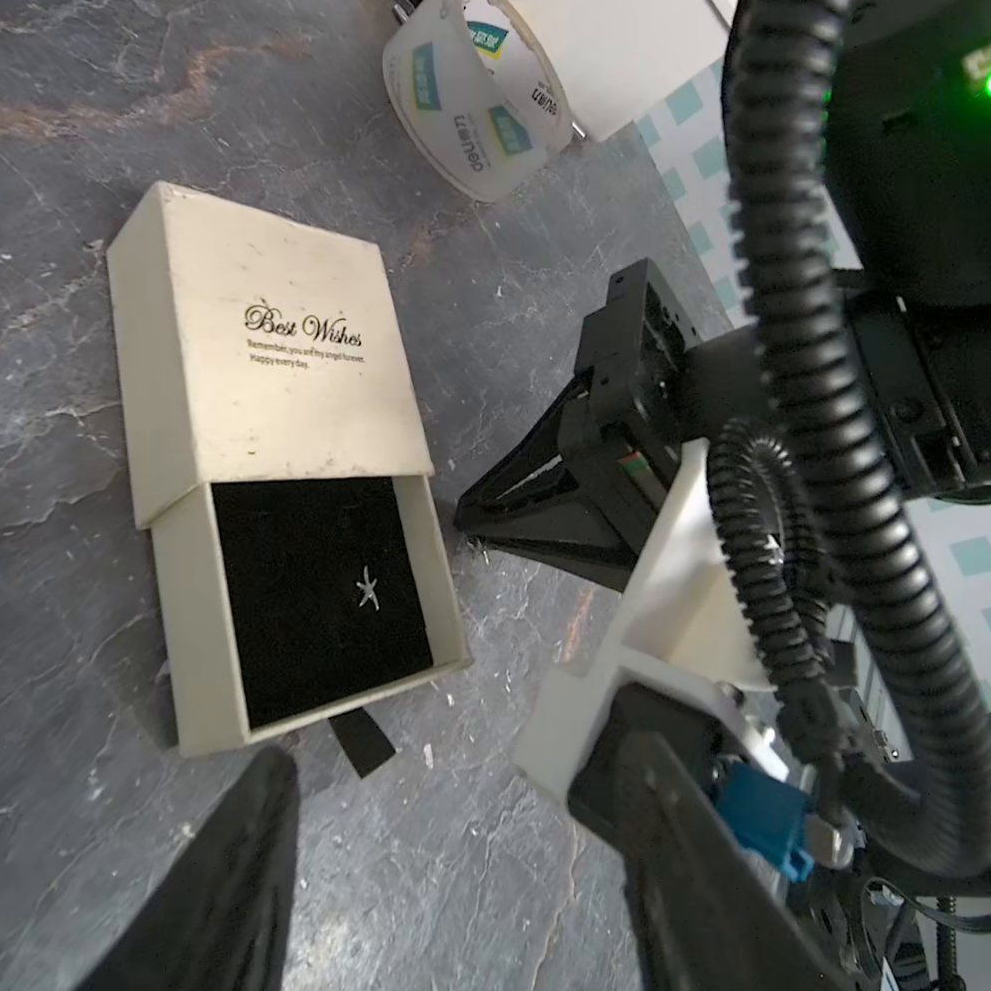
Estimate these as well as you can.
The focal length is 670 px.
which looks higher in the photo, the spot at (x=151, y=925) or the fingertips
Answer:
The fingertips are higher in the photo.
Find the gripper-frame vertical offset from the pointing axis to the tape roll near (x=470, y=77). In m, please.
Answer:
It's 0.073 metres up.
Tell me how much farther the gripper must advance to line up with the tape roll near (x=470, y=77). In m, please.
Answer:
That'd be 0.298 metres.
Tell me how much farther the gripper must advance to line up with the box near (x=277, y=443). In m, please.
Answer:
That'd be 0.087 metres.
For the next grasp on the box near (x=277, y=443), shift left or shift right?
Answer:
It's left for the box near (x=277, y=443).
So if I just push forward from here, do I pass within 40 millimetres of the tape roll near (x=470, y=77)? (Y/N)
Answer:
N.
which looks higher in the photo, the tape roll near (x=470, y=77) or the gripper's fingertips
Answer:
The tape roll near (x=470, y=77) is higher in the photo.
